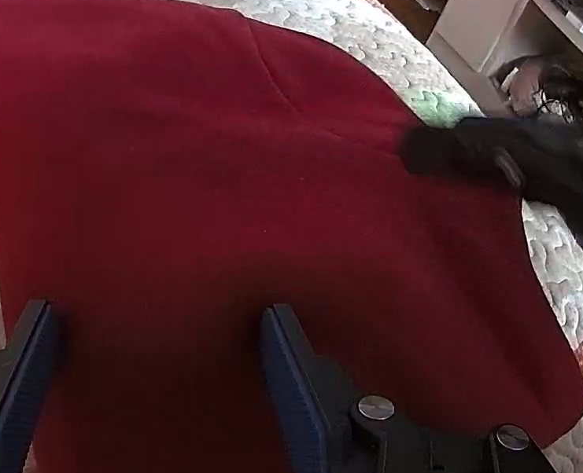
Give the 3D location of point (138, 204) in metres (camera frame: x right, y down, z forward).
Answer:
(-0.045, -0.009, 0.136)

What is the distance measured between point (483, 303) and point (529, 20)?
161.5cm

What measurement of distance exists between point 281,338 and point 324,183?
7.3 centimetres

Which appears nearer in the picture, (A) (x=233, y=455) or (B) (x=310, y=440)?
(B) (x=310, y=440)

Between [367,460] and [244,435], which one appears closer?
[367,460]

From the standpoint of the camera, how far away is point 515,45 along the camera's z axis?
1.476 m

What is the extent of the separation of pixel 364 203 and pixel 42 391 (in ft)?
0.381

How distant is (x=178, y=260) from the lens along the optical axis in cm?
13.0

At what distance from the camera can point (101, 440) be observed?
103 millimetres

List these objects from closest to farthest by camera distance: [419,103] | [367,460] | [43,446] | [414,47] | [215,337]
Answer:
1. [367,460]
2. [43,446]
3. [215,337]
4. [419,103]
5. [414,47]

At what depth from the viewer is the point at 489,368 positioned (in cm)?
14.7

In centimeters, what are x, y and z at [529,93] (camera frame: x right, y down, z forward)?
(81.6, -43.9, 142.5)

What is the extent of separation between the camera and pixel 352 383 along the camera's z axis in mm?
92

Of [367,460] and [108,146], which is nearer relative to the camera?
[367,460]

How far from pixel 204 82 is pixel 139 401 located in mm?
122

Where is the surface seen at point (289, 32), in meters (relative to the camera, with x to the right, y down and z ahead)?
(0.003, -0.100, 0.226)

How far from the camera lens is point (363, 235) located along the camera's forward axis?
156 mm

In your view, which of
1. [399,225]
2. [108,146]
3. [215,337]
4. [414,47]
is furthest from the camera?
[414,47]

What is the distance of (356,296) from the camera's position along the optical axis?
0.470 ft

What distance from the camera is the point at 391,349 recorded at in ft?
0.455

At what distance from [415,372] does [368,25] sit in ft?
1.121

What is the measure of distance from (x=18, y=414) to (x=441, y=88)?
37.6 cm

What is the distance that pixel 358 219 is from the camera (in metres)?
0.159
